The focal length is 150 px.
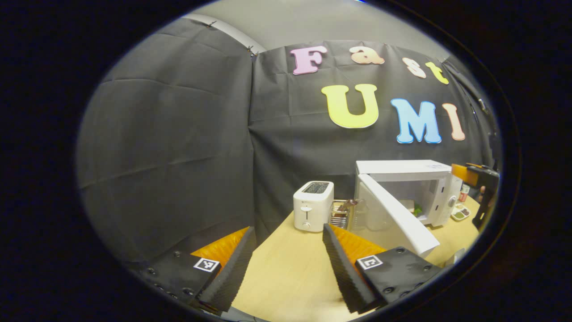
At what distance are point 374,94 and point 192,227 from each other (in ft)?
4.284

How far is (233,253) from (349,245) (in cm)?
8.9

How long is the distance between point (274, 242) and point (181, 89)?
88.5 centimetres

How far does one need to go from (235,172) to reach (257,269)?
60.8cm

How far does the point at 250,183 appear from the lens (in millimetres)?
886

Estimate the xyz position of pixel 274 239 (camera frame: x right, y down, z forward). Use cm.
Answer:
(-4.7, 32.3, 46.2)

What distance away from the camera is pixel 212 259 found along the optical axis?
2.69 inches

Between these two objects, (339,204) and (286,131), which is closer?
(339,204)

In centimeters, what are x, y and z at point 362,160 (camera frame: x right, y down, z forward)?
(43.9, -2.1, 74.9)

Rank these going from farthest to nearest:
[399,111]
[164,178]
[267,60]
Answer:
[267,60] > [399,111] > [164,178]

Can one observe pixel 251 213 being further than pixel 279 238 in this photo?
Yes

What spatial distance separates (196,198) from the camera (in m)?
0.562

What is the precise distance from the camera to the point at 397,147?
659 mm

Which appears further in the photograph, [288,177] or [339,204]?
[288,177]

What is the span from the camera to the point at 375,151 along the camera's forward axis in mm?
715

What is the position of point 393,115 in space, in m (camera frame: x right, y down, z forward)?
(0.646, -0.331, 0.639)

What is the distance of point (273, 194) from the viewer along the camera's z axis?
975mm

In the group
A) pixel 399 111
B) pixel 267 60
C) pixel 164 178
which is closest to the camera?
pixel 164 178

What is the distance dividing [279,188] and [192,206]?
57.4 centimetres

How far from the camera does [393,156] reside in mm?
676

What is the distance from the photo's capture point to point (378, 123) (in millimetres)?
684

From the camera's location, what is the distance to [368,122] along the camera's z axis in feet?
2.303

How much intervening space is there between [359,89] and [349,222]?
839 millimetres
